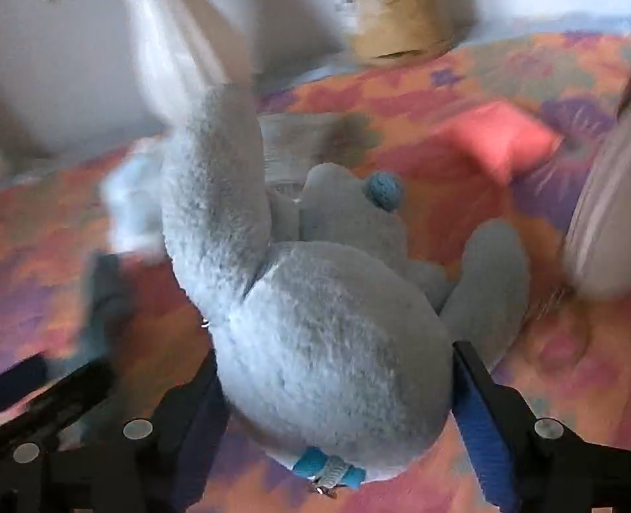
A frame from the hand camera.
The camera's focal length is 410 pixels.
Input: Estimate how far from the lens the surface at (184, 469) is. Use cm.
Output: 6.9 cm
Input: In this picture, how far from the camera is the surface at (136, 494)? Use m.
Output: 0.056 m
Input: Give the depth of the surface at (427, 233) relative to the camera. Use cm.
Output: 18.8 cm
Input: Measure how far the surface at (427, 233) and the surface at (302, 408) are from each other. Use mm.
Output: 123 mm
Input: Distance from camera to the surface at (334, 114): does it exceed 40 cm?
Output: nope
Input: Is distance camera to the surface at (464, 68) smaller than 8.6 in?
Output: nope
